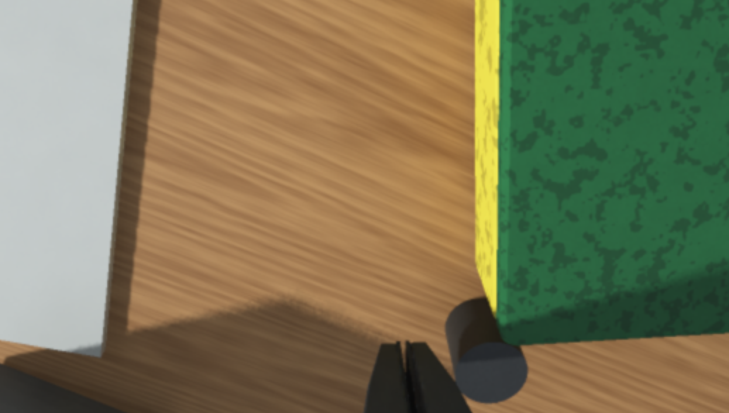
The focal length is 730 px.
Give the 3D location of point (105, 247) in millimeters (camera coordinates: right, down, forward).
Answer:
(-55, 9, 154)

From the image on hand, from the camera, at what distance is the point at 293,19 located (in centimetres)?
14.0

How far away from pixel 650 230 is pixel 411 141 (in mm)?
50

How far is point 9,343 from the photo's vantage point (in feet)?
0.544

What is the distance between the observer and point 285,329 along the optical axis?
0.542 feet

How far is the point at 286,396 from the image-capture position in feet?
0.564

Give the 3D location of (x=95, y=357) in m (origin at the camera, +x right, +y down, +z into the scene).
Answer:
(-0.062, 0.035, 0.167)

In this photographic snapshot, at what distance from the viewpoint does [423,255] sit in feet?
0.521

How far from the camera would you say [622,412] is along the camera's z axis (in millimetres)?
175

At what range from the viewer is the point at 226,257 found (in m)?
0.158

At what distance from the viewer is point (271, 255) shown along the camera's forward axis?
15.8cm

